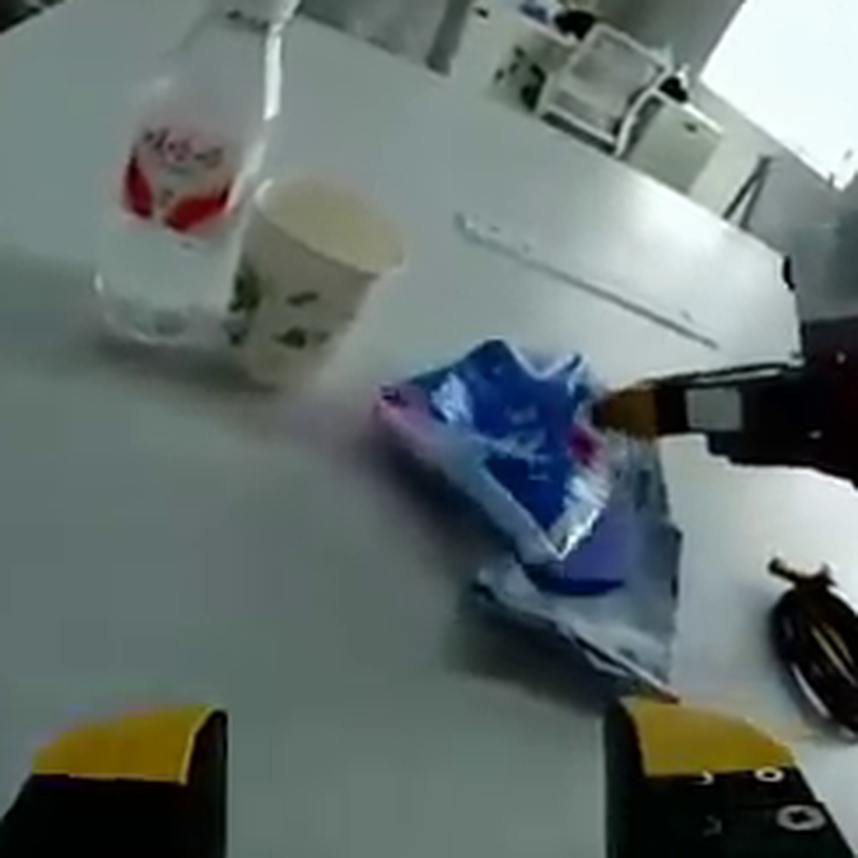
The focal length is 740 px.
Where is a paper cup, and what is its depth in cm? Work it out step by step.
Pixel: (320, 246)
Endpoints: (236, 353), (355, 197)
Size in pixels = sqrt((355 - 236)**2 + (353 - 197)**2) = 196 px
Real size ~ 9.1 cm
Depth = focal length * real size / size in pixels = 740 * 9.1 / 196 = 34.4 cm
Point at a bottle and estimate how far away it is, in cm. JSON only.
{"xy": [204, 117], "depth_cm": 26.1}
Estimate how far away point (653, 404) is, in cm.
35.9
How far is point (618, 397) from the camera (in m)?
0.374
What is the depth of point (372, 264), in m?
0.320
